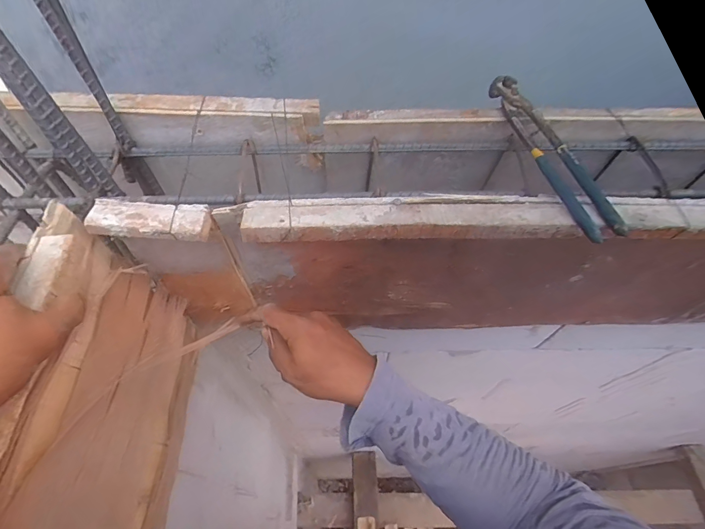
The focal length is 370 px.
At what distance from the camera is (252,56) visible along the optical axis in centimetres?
107.2

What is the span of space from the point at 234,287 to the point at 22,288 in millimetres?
219

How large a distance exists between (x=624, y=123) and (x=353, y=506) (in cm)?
217.4

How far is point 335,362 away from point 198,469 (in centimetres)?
42.0

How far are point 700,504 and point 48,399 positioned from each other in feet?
8.768

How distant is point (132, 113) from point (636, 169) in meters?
0.580

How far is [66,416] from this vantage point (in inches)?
12.83

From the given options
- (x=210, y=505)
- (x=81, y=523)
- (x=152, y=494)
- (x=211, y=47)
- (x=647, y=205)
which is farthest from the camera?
(x=211, y=47)

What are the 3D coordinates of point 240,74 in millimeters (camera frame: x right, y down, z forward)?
(-336, -567, 1120)

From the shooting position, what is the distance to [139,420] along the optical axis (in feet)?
1.365

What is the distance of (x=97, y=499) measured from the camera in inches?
13.80

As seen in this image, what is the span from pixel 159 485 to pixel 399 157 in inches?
19.48

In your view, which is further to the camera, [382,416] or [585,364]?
[585,364]

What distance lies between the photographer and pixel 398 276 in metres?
0.484

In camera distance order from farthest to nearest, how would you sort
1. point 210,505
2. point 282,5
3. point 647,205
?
point 282,5 → point 210,505 → point 647,205

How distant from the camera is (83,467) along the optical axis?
339mm

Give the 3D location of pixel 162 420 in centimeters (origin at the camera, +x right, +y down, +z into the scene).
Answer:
(-23.5, 19.4, 46.5)

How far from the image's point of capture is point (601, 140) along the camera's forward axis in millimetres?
441

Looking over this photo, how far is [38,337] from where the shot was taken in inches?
9.72

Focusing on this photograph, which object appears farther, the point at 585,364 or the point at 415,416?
the point at 585,364

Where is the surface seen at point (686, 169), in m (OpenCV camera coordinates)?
(0.405, -0.115, 0.453)

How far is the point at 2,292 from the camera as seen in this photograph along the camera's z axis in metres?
0.246

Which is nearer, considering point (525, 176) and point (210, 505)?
point (525, 176)
